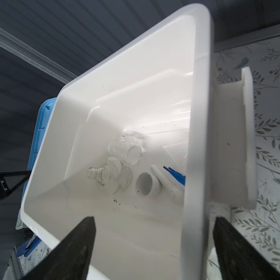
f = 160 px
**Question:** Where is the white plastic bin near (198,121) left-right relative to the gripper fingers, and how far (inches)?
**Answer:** 1.2 in to the right

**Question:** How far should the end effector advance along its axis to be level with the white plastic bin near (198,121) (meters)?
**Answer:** 0.036 m

